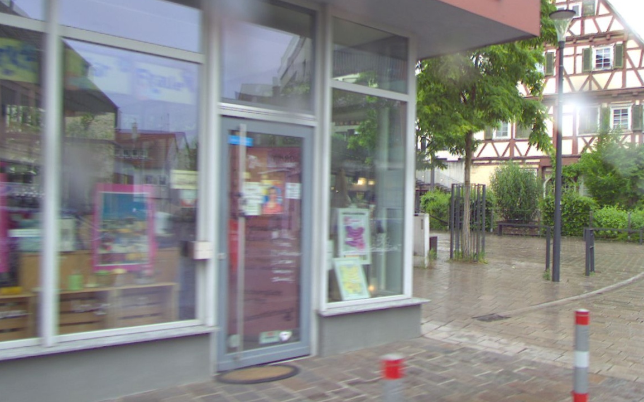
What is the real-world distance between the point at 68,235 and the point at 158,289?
0.86 m

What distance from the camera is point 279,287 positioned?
6.00 m

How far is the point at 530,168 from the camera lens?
2833 centimetres

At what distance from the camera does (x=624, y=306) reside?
7737 millimetres

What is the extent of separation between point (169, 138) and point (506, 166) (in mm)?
24042

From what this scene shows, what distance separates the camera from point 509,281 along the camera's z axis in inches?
386

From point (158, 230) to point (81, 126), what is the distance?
1.07m

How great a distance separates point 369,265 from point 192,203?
232cm

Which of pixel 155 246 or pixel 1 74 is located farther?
pixel 155 246

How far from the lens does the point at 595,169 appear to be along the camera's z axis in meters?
23.1

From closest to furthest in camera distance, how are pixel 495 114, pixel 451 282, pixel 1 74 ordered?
1. pixel 1 74
2. pixel 451 282
3. pixel 495 114

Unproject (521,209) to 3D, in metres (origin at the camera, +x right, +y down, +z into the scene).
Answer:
(9.21, 0.36, 25.03)

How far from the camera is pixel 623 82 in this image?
2578cm

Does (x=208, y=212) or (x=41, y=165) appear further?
(x=208, y=212)

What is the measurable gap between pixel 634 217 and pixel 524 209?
16.8 feet

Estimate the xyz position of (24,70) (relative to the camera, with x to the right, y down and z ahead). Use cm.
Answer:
(-204, -87, 396)

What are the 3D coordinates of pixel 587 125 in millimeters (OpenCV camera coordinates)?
(13183, -3609, 26694)

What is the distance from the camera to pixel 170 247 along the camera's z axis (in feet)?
16.2

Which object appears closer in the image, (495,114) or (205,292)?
(205,292)

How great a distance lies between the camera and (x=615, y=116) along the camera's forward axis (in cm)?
2614

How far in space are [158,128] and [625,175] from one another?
22989 mm

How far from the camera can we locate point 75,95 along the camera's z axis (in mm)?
4165

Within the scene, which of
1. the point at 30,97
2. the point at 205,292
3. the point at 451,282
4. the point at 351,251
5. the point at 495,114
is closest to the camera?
the point at 30,97
